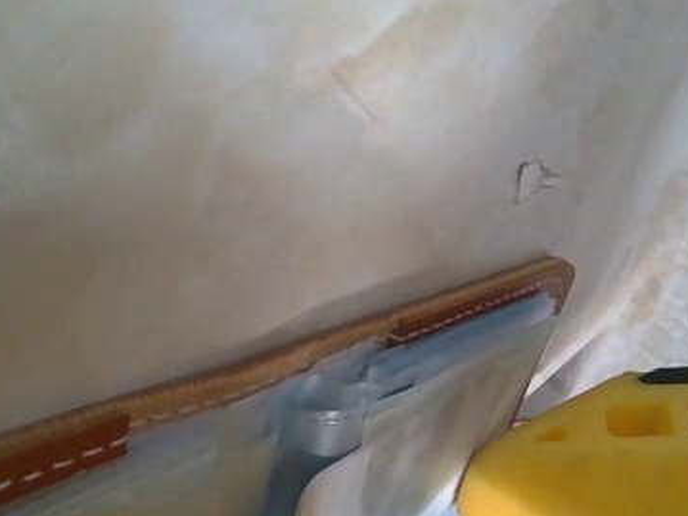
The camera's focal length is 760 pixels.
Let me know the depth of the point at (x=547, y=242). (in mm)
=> 138 mm.
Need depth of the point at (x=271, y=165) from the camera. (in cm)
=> 7.2 cm.
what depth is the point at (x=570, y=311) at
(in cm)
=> 16.9 cm.
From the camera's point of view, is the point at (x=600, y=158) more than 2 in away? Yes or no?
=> Yes.
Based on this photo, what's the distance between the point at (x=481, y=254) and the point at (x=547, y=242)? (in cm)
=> 2.5 cm.
